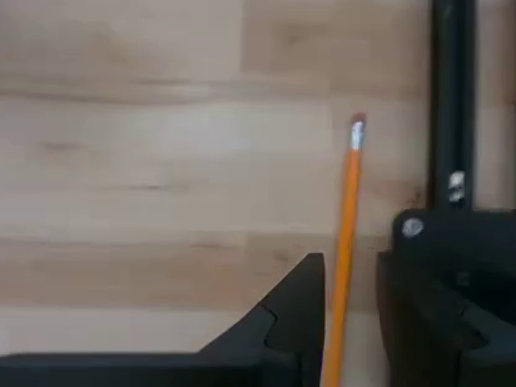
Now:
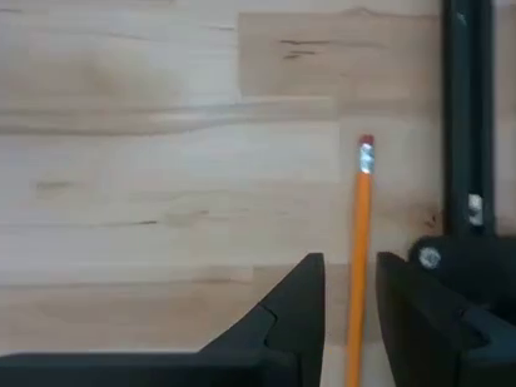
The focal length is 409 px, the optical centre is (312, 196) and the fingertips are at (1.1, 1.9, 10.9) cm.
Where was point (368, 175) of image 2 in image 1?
[358, 151]
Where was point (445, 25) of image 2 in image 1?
[433, 17]
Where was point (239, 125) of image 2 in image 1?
[237, 101]
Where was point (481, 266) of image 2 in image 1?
[461, 236]
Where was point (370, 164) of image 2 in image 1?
[360, 142]
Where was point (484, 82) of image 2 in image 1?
[466, 68]
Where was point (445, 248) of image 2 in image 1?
[427, 219]
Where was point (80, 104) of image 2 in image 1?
[89, 75]
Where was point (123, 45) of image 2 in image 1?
[133, 23]
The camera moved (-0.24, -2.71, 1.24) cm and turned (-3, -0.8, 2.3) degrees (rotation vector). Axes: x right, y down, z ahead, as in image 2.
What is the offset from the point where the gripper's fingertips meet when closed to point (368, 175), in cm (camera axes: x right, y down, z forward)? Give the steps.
In image 1: (358, 151)
Lens distortion: small
Without the rotation = (358, 151) rotated by (3, 0.8, -2.3) degrees = (362, 127)
Shift in y = 127 - 175 = -48 px
Pixels from centre = 127 - 196 = -69 px
Depth = (focal length * move down - pixels from centre * move ahead) / shift = (409 * (-2.71) - (-69) * 1.24) / (-48) = (-1108.39 - (-85.56)) / (-48) = -1022.83 / (-48) = 21.3 cm
Right of the camera = (x - centre x) * depth / focal length = (368 - 312) * 21.3 / 409 = 2.9 cm
Down from the camera = (y - centre y) * depth / focal length = (175 - 196) * 21.3 / 409 = -1.1 cm
Offset = (right, down, depth) - fingertips = (2.9, -1.1, 21.3) - (1.1, 1.9, 10.9) = (1.8, -3.0, 10.4) cm
Would closing now pinch that exact spot? no
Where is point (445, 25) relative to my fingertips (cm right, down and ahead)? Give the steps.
In image 1: (433, 17)
Lens distortion: small
Without the rotation = (433, 17) rotated by (3, 0.8, -2.3) degrees = (434, -15)
Shift in y = -15 - 25 = -40 px
Pixels from centre = -15 - 196 = -211 px
Depth = (focal length * move down - pixels from centre * move ahead) / shift = (409 * (-2.71) - (-211) * 1.24) / (-40) = (-1108.39 - (-261.64)) / (-40) = -846.75 / (-40) = 21.2 cm
Right of the camera = (x - centre x) * depth / focal length = (445 - 312) * 21.2 / 409 = 6.9 cm
Down from the camera = (y - centre y) * depth / focal length = (25 - 196) * 21.2 / 409 = -8.9 cm
Offset = (right, down, depth) - fingertips = (6.9, -8.9, 21.2) - (1.1, 1.9, 10.9) = (5.8, -10.8, 10.3) cm
Would closing now pinch that exact spot? no
